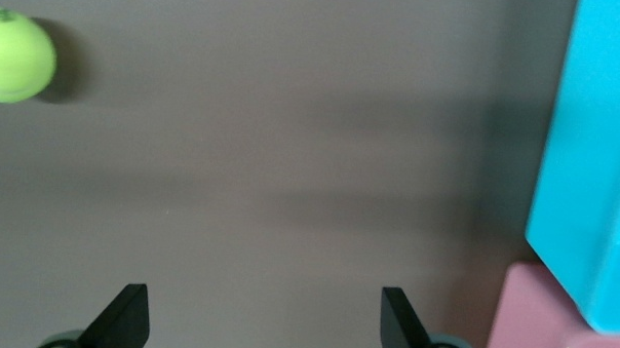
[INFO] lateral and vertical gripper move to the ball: 185 mm left and 112 mm up
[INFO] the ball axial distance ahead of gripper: 124 mm
